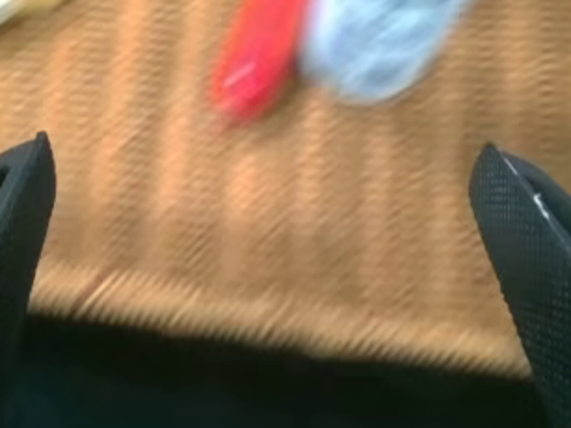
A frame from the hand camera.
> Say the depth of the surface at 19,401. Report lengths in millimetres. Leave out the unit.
230
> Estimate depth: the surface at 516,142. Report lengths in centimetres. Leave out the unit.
26.8
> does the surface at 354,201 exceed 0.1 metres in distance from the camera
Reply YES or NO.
YES
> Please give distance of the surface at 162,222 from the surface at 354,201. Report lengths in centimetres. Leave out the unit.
8.0
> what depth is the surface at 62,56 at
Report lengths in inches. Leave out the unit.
10.1
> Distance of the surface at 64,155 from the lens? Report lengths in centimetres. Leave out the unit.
24.7
